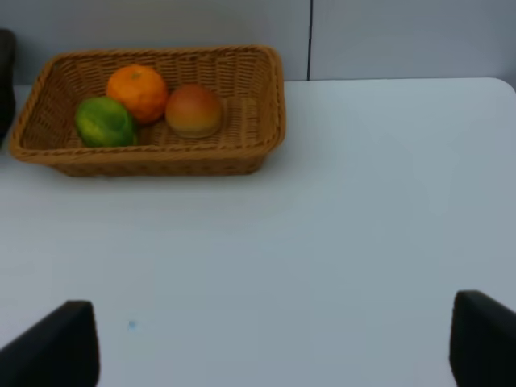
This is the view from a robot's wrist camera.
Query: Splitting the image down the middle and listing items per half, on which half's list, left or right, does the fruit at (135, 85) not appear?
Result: right
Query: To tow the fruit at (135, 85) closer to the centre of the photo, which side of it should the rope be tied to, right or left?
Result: right
